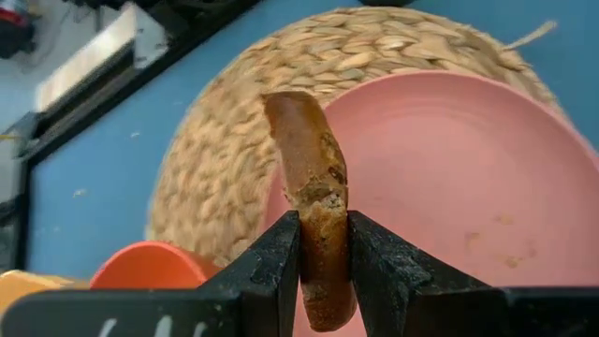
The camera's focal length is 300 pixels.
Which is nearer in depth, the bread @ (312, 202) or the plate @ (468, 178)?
the bread
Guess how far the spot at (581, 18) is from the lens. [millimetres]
196 millimetres
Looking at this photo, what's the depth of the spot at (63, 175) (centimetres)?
45.0 centimetres
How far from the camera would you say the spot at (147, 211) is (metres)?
0.345 metres
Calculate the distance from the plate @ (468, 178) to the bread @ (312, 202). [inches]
5.5 inches
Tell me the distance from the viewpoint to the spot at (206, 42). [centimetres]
37.6 centimetres
